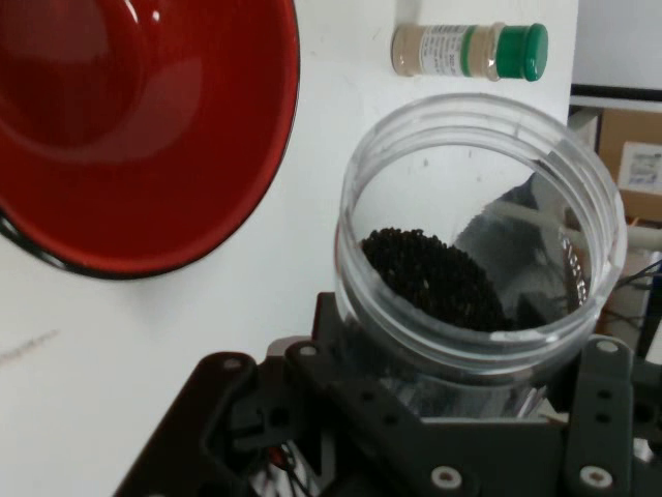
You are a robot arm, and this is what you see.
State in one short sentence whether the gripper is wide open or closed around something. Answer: The gripper is closed around a clear jar.
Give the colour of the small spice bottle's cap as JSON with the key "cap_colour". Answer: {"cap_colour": "green"}
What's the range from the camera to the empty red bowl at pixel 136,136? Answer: 27.3 cm
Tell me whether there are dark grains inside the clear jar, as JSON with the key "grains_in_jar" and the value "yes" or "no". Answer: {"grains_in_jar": "yes"}
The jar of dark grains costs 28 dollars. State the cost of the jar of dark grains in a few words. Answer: 28 dollars
